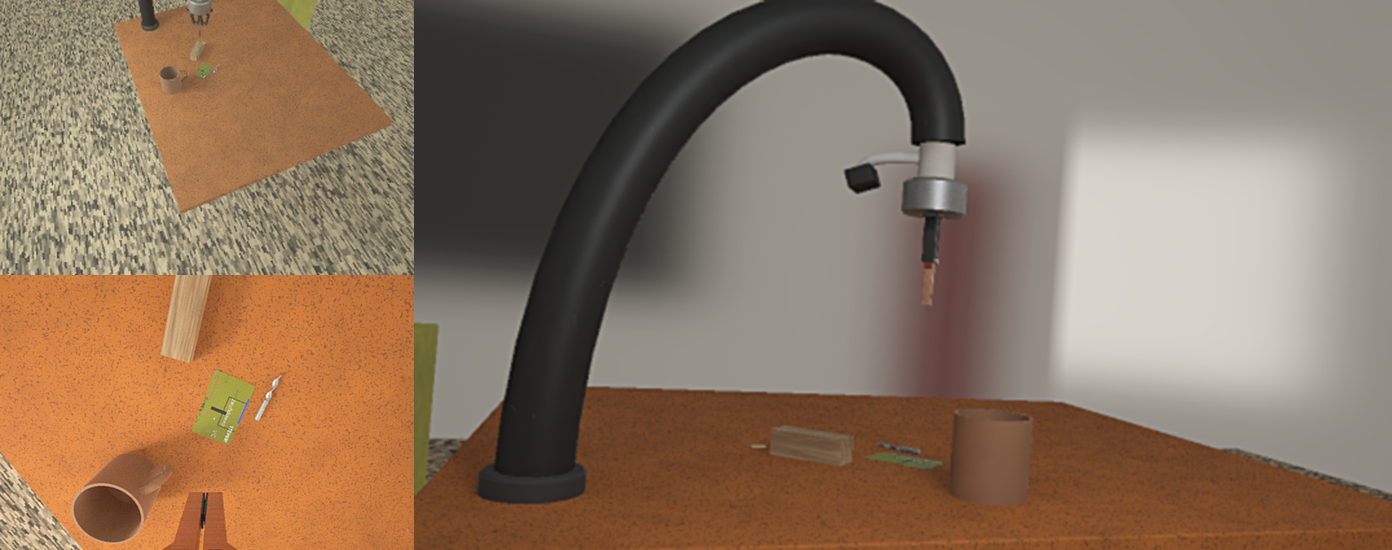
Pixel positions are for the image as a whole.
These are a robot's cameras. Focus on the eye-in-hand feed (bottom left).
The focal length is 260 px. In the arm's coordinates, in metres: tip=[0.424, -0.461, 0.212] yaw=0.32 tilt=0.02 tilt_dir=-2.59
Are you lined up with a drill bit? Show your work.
Drill bit: pixel (266, 399)
Where the gripper would land: (217, 418)
Error right in the image: about 0.064 m
Error up in the image: about 0.026 m
Image right, in the arm's axes = (cos(yaw), sin(yaw)) = (cos(0.32), sin(0.32)) = (0.949, 0.315)
Image up, in the arm's axes = (-sin(yaw), cos(yaw)) = (-0.315, 0.949)
Move = error right * image right + error up * image up = 0.064 * (0.949, 0.315) + 0.026 * (-0.315, 0.949) = (0.053, 0.045) m
Target = tip + move = (0.424, -0.461) + (0.053, 0.045) = (0.477, -0.416) m
Length of the move = sqrt(0.053^2 + 0.045^2) = 0.070 m
Lined up (within 0.02 m)? 0.070 >= 0.02, so no
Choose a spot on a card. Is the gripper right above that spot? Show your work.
Card: pixel (223, 408)
Where the gripper would land: (217, 418)
Error right in the image: about 0.009 m
Error up in the image: about 0.014 m
Image right, in the arm's axes = (cos(yaw), sin(yaw)) = (cos(0.32), sin(0.32)) = (0.949, 0.315)
Image up, in the arm's axes = (-sin(yaw), cos(yaw)) = (-0.315, 0.949)
Move = error right * image right + error up * image up = 0.009 * (0.949, 0.315) + 0.014 * (-0.315, 0.949) = (0.004, 0.016) m
Target = tip + move = (0.424, -0.461) + (0.004, 0.016) = (0.428, -0.445) m
Length of the move = sqrt(0.004^2 + 0.016^2) = 0.016 m
Lined up (within 0.02 m)? 0.016 < 0.02, so yes
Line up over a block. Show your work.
Block: pixel (185, 315)
Where the gripper would land: (217, 418)
Error right in the image: about -0.029 m
Error up in the image: about 0.118 m
Image right, in the arm's axes = (cos(yaw), sin(yaw)) = (cos(0.32), sin(0.32)) = (0.949, 0.315)
Image up, in the arm's axes = (-sin(yaw), cos(yaw)) = (-0.315, 0.949)
Move = error right * image right + error up * image up = -0.029 * (0.949, 0.315) + 0.118 * (-0.315, 0.949) = (-0.065, 0.103) m
Target = tip + move = (0.424, -0.461) + (-0.065, 0.103) = (0.359, -0.358) m
Length of the move = sqrt((-0.065)^2 + 0.103^2) = 0.122 m
Already lined up (within 0.02 m)? 0.122 >= 0.02, so no
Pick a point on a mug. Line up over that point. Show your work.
Mug: pixel (112, 505)
Where the gripper would land: (217, 418)
Error right in the image: about -0.146 m
Error up in the image: about -0.120 m
Image right, in the arm's axes = (cos(yaw), sin(yaw)) = (cos(0.32), sin(0.32)) = (0.949, 0.315)
Image up, in the arm's axes = (-sin(yaw), cos(yaw)) = (-0.315, 0.949)
Move = error right * image right + error up * image up = -0.146 * (0.949, 0.315) + (-0.120) * (-0.315, 0.949) = (-0.101, -0.160) m
Target = tip + move = (0.424, -0.461) + (-0.101, -0.160) = (0.323, -0.621) m
Length of the move = sqrt((-0.101)^2 + (-0.160)^2) = 0.189 m
Already lined up (within 0.02 m)? 0.189 >= 0.02, so no
